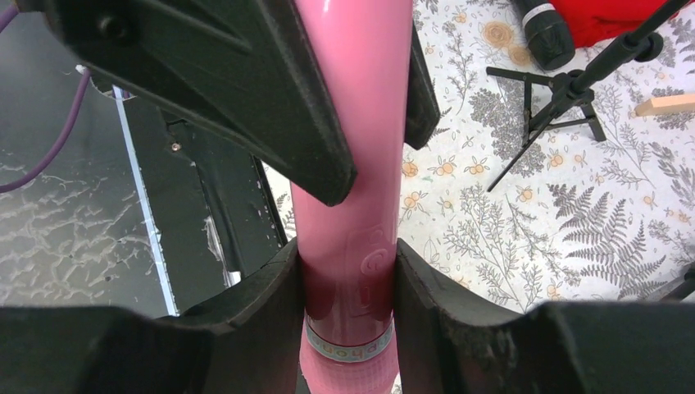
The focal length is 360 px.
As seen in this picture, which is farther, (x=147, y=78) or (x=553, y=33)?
(x=553, y=33)

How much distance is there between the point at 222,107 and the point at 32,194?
0.444 m

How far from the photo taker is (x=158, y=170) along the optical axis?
39.5 cm

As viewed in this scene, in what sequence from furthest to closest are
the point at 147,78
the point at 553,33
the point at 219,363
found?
the point at 553,33 → the point at 147,78 → the point at 219,363

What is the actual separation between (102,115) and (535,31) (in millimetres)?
521

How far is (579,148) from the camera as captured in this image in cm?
41.6

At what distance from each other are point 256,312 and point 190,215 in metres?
0.347

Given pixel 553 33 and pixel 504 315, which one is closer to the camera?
pixel 504 315

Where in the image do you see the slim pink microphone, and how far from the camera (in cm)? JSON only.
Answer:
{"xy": [348, 254], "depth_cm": 10.4}

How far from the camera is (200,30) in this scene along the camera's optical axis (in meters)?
0.071

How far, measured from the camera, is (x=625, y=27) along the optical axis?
441mm

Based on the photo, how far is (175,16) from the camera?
7.1 centimetres

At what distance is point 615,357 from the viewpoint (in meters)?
0.030

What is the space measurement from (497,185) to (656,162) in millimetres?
198

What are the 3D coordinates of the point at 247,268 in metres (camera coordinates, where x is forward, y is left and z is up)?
(0.372, 0.108, -0.071)

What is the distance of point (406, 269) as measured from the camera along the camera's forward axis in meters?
0.105

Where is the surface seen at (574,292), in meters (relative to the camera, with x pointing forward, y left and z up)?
(0.374, -0.239, -0.097)

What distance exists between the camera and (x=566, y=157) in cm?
41.2
